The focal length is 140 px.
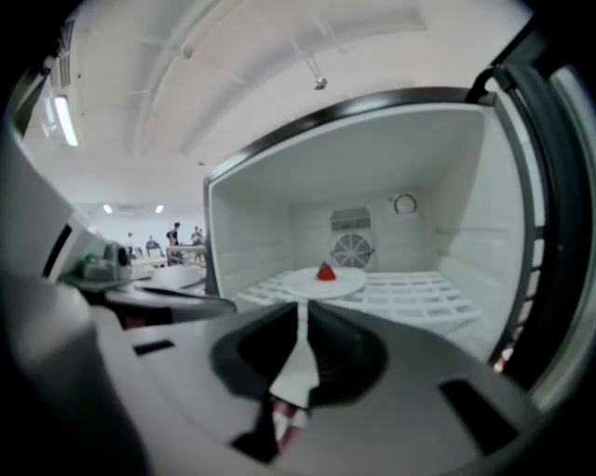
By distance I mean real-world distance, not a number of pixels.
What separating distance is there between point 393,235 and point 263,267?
285 mm

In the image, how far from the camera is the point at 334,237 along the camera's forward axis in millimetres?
320

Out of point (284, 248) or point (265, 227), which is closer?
point (265, 227)

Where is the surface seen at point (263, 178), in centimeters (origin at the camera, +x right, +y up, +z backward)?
(-5.6, 8.2, -19.5)

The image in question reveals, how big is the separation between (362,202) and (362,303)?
0.209 metres

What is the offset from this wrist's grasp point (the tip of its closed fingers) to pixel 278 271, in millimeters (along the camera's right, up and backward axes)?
(-49, -40, -235)

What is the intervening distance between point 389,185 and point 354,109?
188 mm

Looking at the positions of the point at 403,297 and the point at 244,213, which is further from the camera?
the point at 244,213

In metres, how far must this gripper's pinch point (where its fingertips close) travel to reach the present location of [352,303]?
0.103

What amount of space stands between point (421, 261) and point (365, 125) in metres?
0.280

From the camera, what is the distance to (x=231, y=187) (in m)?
0.209

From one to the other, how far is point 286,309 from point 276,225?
0.867 ft

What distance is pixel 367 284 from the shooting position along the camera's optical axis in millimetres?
221

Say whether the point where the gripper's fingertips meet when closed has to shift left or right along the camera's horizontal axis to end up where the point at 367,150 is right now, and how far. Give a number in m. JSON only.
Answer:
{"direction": "right", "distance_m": 0.079}

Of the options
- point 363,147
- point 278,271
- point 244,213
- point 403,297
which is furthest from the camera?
point 278,271

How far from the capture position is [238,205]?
0.249m

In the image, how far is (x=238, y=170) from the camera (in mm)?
166

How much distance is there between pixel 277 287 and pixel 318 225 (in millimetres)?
173

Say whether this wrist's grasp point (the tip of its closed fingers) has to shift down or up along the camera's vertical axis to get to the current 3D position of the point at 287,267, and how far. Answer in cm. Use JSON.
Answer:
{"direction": "down", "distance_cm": 3.5}

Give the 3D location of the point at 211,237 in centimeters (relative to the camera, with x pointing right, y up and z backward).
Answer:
(-14.7, -0.5, -20.8)

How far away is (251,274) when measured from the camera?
26.7 cm

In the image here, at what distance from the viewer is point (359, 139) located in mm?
116

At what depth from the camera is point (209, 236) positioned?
21.2 centimetres

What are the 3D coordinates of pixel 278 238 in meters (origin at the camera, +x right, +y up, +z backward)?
(-0.056, -0.009, -0.348)

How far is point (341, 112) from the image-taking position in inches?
3.90

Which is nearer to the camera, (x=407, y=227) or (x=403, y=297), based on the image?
(x=403, y=297)

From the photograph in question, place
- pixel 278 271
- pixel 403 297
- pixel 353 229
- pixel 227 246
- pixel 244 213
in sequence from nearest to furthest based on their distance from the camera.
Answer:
1. pixel 403 297
2. pixel 227 246
3. pixel 244 213
4. pixel 353 229
5. pixel 278 271
